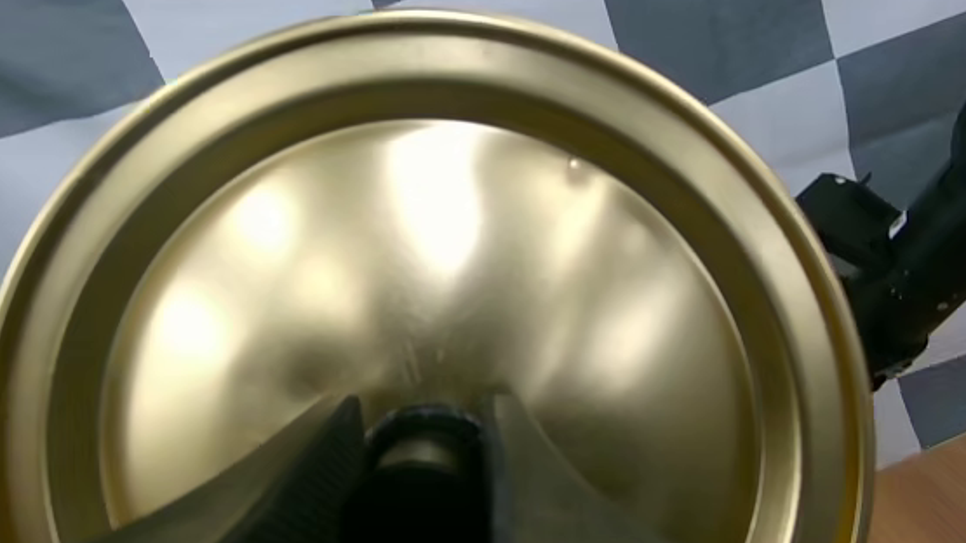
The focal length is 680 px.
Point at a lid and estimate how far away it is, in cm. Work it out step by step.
Pixel: (385, 207)
Endpoints: (13, 269), (860, 356)
Size in pixels = sqrt((860 - 13)^2 + (356 - 269)^2) = 851 px
Physical size: about 17.9 cm
Distance from the camera = focal length * physical size / size in pixels = 680 * 17.9 / 851 = 14.3 cm
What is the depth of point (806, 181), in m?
0.560
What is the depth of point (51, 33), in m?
0.462
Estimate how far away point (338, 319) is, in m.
0.149
